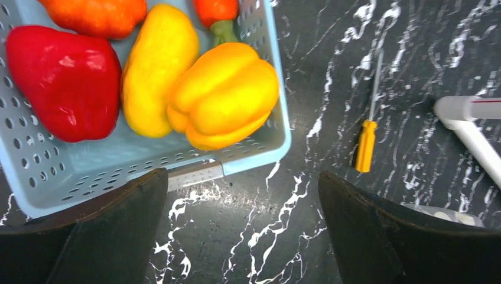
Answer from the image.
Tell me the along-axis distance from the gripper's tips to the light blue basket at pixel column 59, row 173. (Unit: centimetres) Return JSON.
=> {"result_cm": 4.0}
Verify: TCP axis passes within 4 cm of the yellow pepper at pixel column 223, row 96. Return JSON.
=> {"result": true}
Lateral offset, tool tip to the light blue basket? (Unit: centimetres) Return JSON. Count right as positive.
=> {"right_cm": -16.1}
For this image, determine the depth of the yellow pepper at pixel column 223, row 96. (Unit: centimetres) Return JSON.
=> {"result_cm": 17.6}
